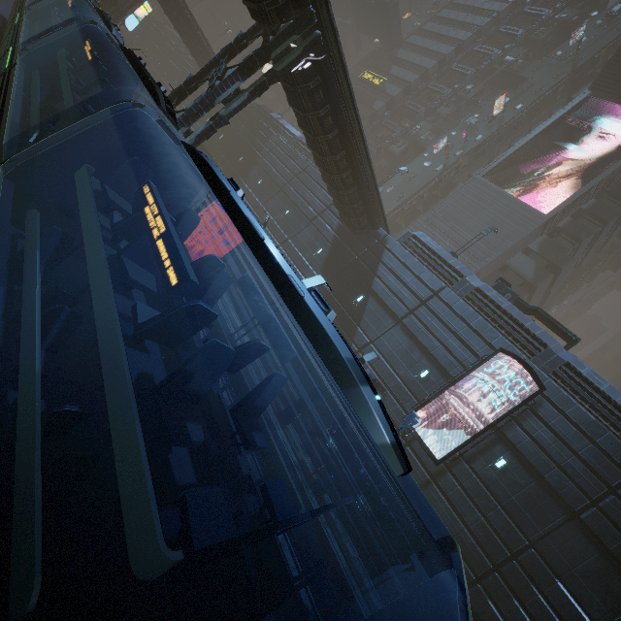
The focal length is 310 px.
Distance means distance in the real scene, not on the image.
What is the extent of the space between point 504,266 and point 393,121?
27.8 metres

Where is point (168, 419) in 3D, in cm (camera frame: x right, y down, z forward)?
(-122, 93, 266)

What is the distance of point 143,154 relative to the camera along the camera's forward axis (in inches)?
241

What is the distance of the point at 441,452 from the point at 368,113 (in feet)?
151

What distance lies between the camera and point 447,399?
56.6ft

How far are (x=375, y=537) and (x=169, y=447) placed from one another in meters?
17.1

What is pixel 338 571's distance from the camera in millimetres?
10680

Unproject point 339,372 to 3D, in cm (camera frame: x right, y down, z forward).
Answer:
(26, 55, 278)

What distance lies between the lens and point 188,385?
115 inches

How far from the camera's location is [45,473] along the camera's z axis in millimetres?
2895

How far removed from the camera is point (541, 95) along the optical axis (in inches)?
1507

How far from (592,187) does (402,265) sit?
2431 cm

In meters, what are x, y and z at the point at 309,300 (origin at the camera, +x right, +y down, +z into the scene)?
(-0.02, -0.11, 3.29)

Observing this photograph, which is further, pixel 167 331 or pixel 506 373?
pixel 506 373

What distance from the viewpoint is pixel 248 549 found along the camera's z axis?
307cm

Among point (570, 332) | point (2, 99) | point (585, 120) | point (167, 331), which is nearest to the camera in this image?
point (167, 331)

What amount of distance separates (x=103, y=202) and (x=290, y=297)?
13.8ft

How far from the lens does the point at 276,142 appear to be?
33.2m

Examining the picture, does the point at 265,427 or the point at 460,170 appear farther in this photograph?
the point at 460,170

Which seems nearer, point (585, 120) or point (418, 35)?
point (585, 120)

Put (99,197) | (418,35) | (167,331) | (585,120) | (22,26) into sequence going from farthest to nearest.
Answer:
(418,35) → (585,120) → (22,26) → (99,197) → (167,331)

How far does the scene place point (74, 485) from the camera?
321cm

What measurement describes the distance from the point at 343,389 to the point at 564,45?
6034 cm
